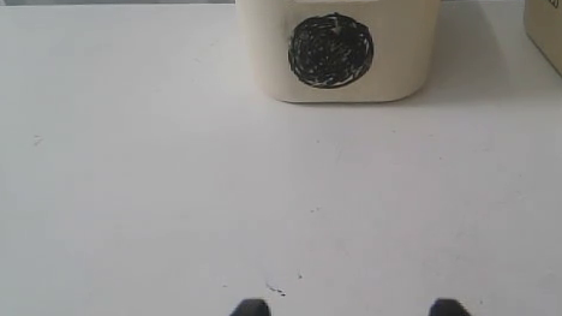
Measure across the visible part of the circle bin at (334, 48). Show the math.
Actual size ≈ 15.5 cm
Opposite edges: (238, 12), (437, 12)
Size in pixels = 437 − 238 = 199 px
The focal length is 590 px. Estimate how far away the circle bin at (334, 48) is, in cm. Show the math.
Distance = focal length × actual size ÷ size in pixels = 590 × 15.5 ÷ 199 = 46.0 cm
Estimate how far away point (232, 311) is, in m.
0.32
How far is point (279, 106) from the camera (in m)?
0.50
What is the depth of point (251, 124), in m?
0.48
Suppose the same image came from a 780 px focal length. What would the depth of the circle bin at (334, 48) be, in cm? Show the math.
Distance = focal length × actual size ÷ size in pixels = 780 × 15.5 ÷ 199 = 60.8 cm
